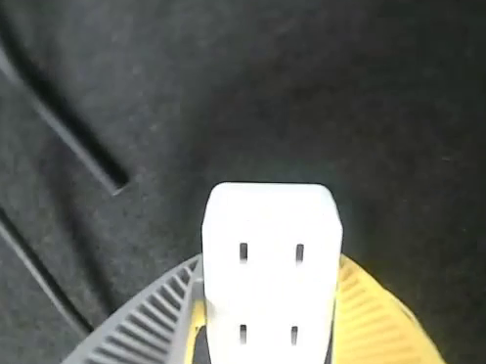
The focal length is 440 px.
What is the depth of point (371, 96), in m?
0.103
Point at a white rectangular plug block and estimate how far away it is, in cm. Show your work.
Position in the image: (272, 237)
Edges: (204, 286), (334, 286)
Size in the image = 334 - 204 = 130 px
Real size ~ 3.0 cm
Depth = focal length * real size / size in the image = 440 * 3.0 / 130 = 10.2 cm
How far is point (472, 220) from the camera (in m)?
0.113
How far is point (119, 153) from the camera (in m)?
0.110
